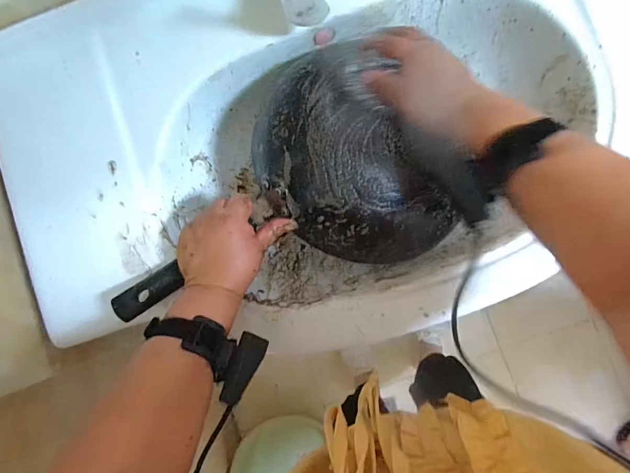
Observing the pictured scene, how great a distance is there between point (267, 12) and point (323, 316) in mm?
374

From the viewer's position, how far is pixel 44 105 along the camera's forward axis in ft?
1.53

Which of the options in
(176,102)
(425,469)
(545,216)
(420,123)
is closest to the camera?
(425,469)

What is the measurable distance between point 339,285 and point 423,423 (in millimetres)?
245

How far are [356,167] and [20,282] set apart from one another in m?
0.46

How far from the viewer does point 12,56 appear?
0.46 meters

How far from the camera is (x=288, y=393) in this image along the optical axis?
1.354ft

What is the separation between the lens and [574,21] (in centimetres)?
43.1

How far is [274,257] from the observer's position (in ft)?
1.73

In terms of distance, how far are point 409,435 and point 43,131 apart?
526 millimetres

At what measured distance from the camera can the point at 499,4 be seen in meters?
0.46

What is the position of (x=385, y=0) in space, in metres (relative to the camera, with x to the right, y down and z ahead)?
(0.086, -0.290, 0.459)

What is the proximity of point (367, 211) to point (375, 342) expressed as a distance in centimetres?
15.3

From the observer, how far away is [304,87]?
1.354 feet

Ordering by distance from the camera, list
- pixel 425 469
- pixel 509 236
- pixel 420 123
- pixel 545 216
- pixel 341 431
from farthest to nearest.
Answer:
pixel 509 236 → pixel 420 123 → pixel 545 216 → pixel 341 431 → pixel 425 469

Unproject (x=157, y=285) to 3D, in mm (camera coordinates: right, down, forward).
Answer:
(-183, 58, 435)

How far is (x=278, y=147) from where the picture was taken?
40.8cm

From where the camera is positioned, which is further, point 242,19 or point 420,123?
point 242,19

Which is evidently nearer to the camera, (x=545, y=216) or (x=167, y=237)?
(x=545, y=216)

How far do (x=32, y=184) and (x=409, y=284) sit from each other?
1.571ft

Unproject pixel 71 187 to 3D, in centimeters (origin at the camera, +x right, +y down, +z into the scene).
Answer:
(-29.8, -6.1, 45.8)

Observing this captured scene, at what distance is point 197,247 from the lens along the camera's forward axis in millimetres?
393
